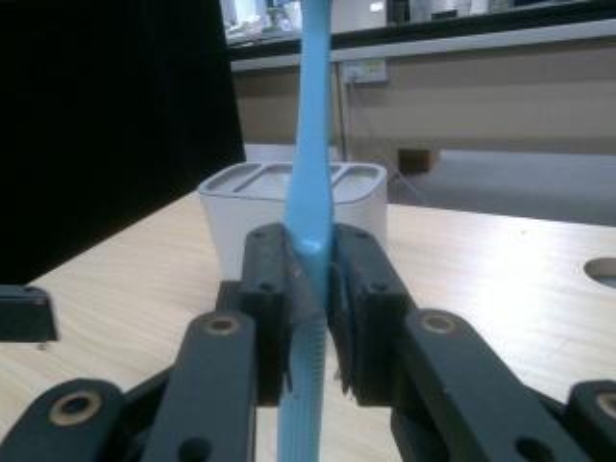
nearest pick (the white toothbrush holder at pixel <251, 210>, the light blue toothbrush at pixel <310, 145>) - the light blue toothbrush
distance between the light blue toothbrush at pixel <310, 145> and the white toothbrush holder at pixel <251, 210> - 23.6 centimetres
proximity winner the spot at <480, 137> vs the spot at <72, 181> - the spot at <72, 181>
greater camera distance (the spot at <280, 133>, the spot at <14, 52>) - the spot at <280, 133>
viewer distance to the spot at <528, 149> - 159.9 centimetres
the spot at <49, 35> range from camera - 94.5 centimetres
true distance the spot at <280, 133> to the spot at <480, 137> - 85.9 centimetres
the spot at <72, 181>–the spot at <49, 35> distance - 35.4 centimetres
